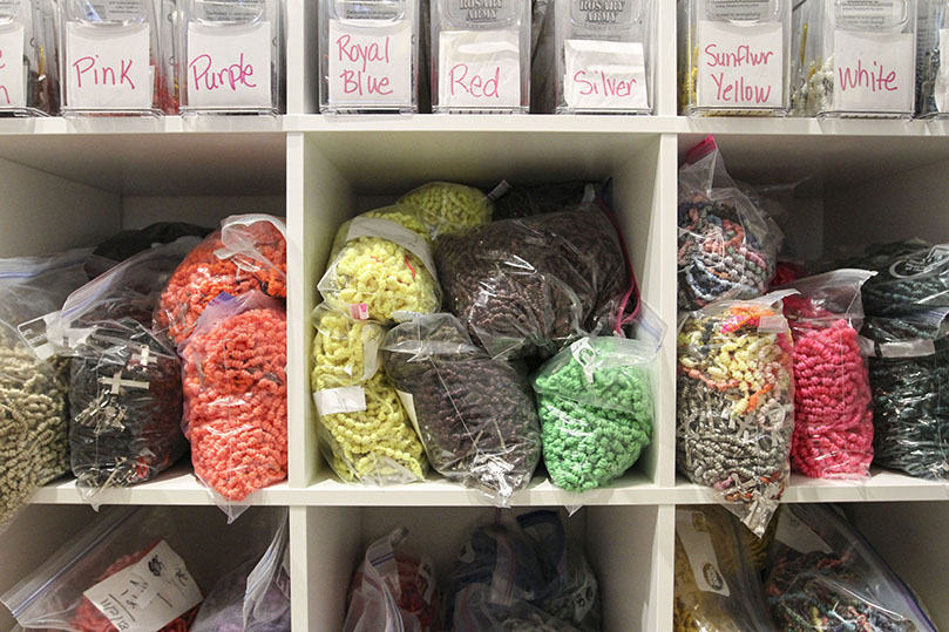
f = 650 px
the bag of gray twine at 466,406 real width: 12 centimetres
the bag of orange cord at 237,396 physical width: 9 centimetres
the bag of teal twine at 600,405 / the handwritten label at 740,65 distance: 33 centimetres
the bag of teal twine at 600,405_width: 12 centimetres
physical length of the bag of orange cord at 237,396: 21 centimetres
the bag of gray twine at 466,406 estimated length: 19 centimetres
